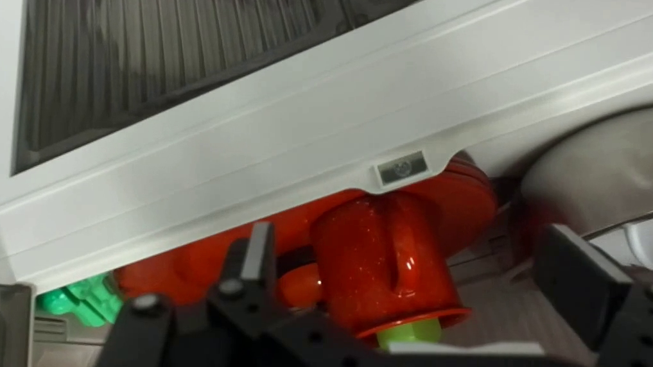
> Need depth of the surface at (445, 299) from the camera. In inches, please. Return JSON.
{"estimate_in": 10.7}
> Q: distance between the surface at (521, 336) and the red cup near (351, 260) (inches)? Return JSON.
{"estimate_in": 7.9}
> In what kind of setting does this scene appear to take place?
An indoor area with kitchenware
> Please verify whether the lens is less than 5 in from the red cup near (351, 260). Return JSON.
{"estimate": false}
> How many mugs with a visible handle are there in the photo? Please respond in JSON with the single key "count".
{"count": 1}
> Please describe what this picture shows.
The picture shows a red mug, other red items, a bright green object and a rounded metal vessel beside a white frame with a dark ribbed panel, with black gripper parts in the foreground.
